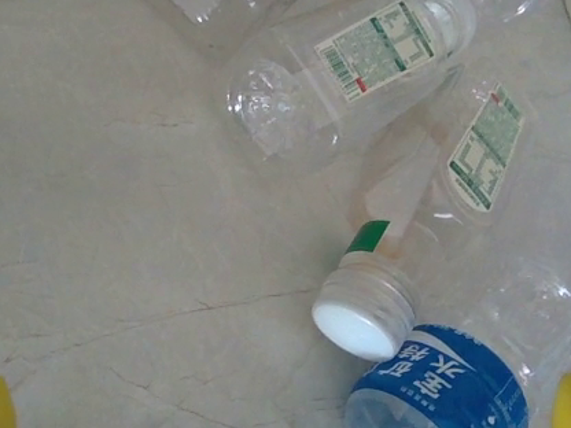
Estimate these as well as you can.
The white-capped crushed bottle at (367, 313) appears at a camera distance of 21 cm.
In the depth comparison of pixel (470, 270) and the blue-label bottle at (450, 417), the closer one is the blue-label bottle at (450, 417).
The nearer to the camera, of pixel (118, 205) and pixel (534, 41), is pixel (118, 205).
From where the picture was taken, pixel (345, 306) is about 21 cm away.
